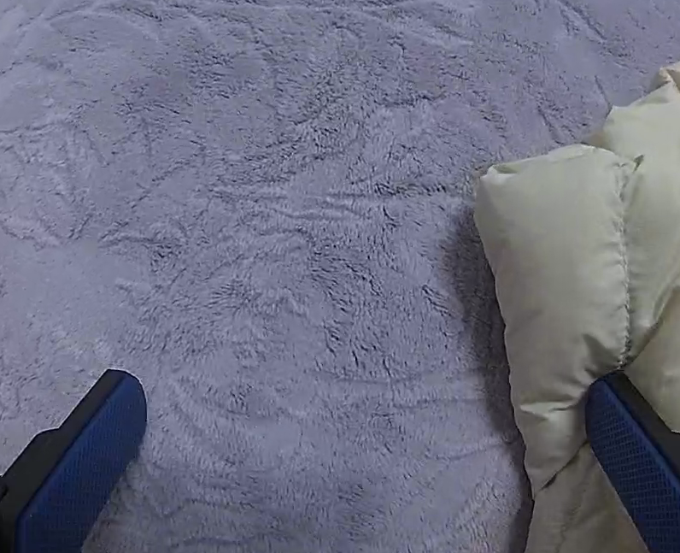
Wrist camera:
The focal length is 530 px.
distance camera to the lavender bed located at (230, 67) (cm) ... 15.2
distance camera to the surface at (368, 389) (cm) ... 12.7
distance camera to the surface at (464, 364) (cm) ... 13.0
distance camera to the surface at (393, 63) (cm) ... 15.7
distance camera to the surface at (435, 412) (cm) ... 12.6
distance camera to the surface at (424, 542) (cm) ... 11.6
